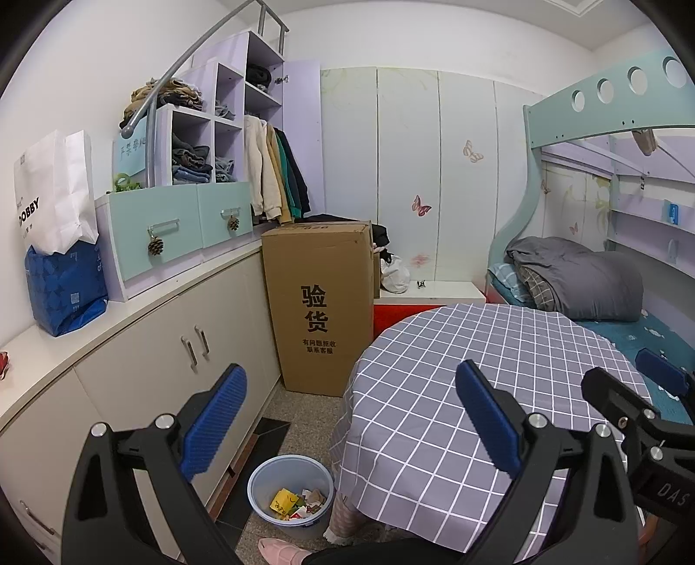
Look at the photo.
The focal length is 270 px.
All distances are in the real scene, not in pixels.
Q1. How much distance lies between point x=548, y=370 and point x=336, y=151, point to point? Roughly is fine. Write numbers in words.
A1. one thousand six hundred four millimetres

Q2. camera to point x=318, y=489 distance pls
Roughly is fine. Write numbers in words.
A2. six hundred ninety-nine millimetres

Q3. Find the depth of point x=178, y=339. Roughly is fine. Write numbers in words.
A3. six hundred eighteen millimetres

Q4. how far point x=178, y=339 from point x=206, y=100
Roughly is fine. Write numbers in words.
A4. nine hundred eleven millimetres

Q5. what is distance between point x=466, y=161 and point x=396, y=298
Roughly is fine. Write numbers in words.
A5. nine hundred seventy-four millimetres

